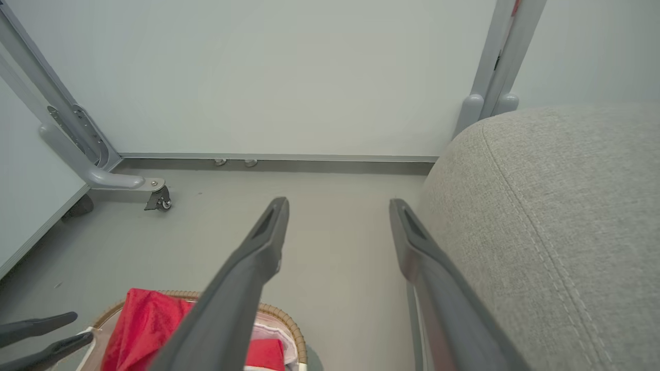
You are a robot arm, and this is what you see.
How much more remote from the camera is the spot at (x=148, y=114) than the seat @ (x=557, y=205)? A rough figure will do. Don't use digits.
Forty-five centimetres.

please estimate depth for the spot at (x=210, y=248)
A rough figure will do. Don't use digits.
Fifty-six centimetres.

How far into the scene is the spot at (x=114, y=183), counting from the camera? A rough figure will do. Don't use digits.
Sixty-two centimetres.

